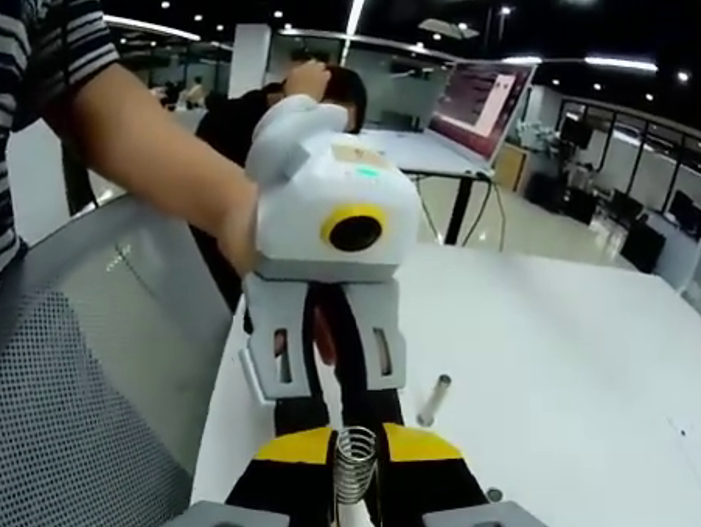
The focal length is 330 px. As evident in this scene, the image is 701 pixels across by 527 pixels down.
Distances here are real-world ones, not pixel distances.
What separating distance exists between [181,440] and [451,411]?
0.25 meters

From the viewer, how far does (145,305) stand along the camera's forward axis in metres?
0.25

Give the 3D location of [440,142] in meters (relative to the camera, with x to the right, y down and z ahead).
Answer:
(0.228, -0.310, 0.776)

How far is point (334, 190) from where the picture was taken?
12.2cm

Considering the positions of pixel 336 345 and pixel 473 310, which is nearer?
pixel 336 345

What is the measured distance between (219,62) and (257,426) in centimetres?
608.3

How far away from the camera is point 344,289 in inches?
6.64

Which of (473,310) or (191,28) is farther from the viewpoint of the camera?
(191,28)

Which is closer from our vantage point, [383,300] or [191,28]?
[383,300]

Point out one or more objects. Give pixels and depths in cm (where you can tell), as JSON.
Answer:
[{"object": "spring", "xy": [356, 467], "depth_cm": 10.9}, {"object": "mesh chair", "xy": [69, 432]}]

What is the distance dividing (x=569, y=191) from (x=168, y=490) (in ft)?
18.47

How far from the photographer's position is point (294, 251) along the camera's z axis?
0.14 meters

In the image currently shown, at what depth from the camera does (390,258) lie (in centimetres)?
15.5

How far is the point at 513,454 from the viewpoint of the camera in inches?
9.40

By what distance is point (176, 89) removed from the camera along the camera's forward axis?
4596 mm

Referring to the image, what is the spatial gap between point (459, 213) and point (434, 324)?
1.862 ft

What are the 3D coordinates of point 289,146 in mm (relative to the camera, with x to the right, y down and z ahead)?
(-25, -49, 130)

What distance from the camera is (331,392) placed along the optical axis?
290 mm
